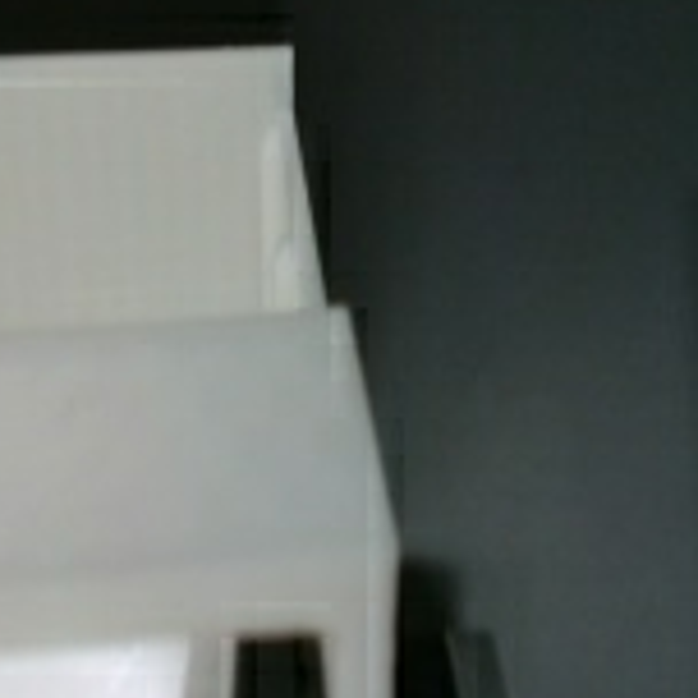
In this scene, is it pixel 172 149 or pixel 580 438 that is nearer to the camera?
pixel 172 149

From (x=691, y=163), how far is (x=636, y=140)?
1.3cm

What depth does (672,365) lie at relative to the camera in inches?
7.38

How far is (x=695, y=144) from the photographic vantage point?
0.177m

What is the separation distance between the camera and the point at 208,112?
0.141m

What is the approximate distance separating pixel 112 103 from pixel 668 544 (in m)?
0.152

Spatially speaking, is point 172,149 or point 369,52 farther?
point 369,52

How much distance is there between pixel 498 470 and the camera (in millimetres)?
196

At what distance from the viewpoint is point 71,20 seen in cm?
17.9

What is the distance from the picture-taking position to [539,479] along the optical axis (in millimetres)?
196

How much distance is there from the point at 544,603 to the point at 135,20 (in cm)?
13.9

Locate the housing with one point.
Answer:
[57,484]

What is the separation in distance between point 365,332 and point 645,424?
72mm

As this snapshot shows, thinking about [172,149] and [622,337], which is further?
[622,337]

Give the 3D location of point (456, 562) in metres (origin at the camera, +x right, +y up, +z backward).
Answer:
(0.029, -0.033, -0.202)

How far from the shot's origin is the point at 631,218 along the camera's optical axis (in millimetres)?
181

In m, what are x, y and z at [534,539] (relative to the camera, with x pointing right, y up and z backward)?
(0.050, -0.029, -0.199)

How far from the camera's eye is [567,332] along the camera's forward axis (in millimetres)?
188
